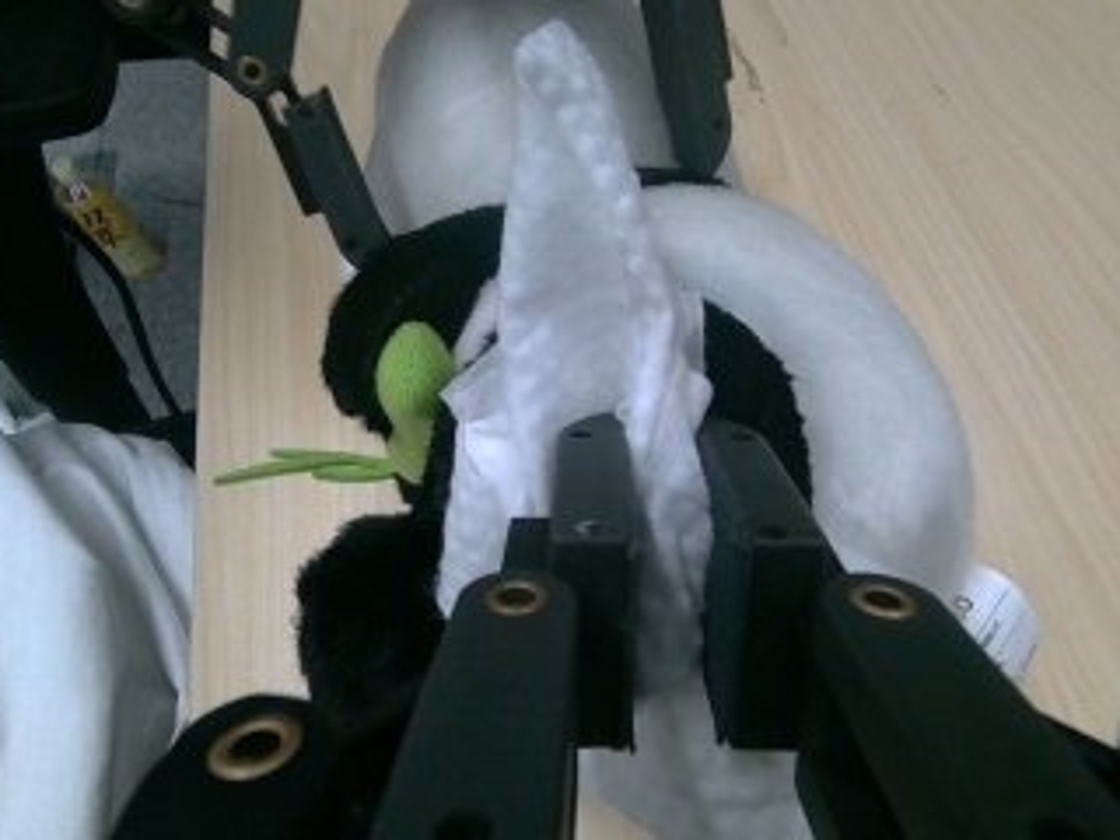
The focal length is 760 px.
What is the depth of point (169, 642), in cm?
33.9
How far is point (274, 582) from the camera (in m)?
0.256
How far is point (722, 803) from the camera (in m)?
0.088
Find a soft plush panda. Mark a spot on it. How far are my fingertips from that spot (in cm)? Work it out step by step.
Where the fingertips would meet: at (637, 464), depth ≈ 11.2 cm
Soft plush panda: at (771, 337), depth ≈ 13.1 cm
Ahead = object depth - fingertip depth = 13.1 - 11.2 = 1.9 cm
Right of the fingertips ≈ 2.5 cm
Down from the fingertips ≈ -2.1 cm
Straight-line distance = √(ahead² + right² + down²) = √(1.9² + 2.5² + (-2.1)²) = 3.8 cm
